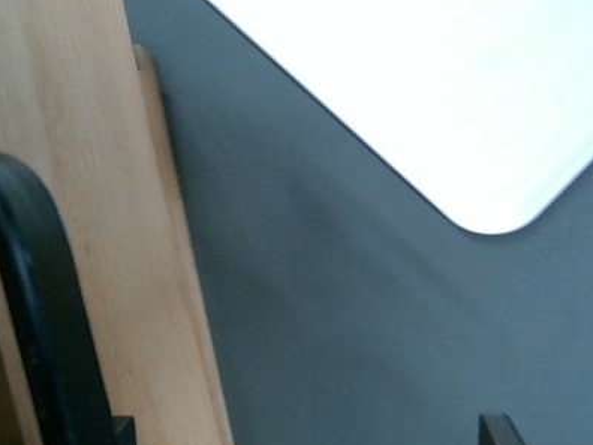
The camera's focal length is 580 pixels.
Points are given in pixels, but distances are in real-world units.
Q1. Can you measure point column 169, row 30 to point column 444, row 188?
A1. 20.9 centimetres

Q2. in the picture how much farther away point column 444, row 188 is than point column 104, row 198
A2. My estimate is 14.5 centimetres.

Q3. From the camera's point of view, is point column 253, row 303 more than 17 centimetres away? Reply YES or NO.
A3. YES.

Q4. What's the spatial distance between point column 104, row 198 and point column 253, row 303?
A4. They're about 21.5 centimetres apart.

Q5. Estimate depth: point column 57, row 423.
A5. Somewhere near 11.0 centimetres.

Q6. How far back from the lens is point column 506, row 54?
A6. I'd estimate 32.8 centimetres.

Q7. Now find how far point column 57, row 423 is from point column 506, row 54.
A7. About 30.6 centimetres apart.

